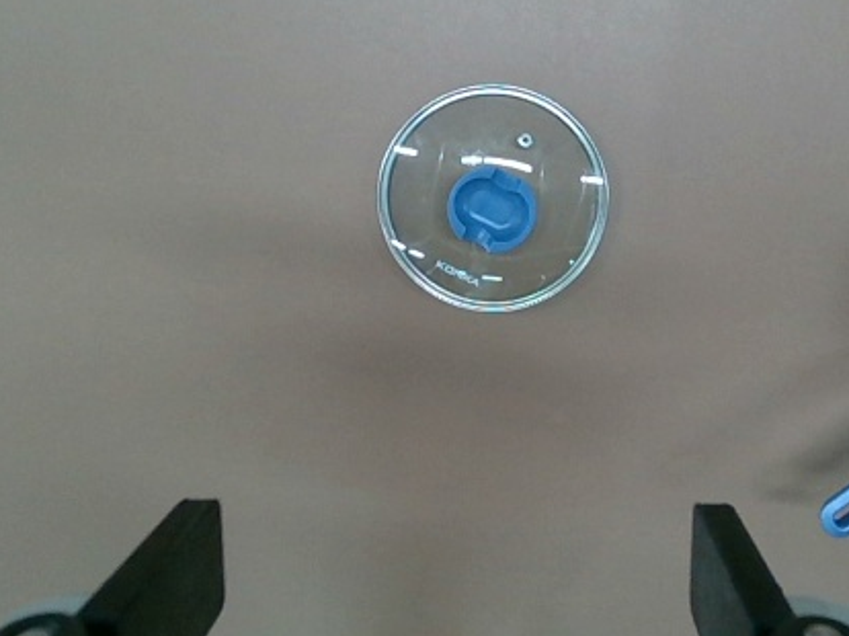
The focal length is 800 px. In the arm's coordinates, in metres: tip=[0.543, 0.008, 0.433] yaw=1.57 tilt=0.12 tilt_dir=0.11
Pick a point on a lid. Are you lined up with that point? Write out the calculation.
Lid: at (493, 197)
Spot straight below the gripper: (488, 191)
Gap right in the image ≈ 0.004 m
Gap up in the image ≈ -0.005 m
Image right, in the arm's axes = (cos(yaw), sin(yaw)) = (cos(1.57), sin(1.57)) = (0.001, 1.000)
Image up, in the arm's axes = (-sin(yaw), cos(yaw)) = (-1.000, 0.001)
Move = gap right × image right + gap up × image up = 0.004 × (0.001, 1.000) + (-0.005) × (-1.000, 0.001) = (0.005, 0.004) m
New position = tip + move = (0.543, 0.008) + (0.005, 0.004) = (0.548, 0.012) m
Distance to move = √(0.005² + 0.004²) = 0.006 m
Lined up (within 0.02 m)? 0.006 < 0.02, so yes
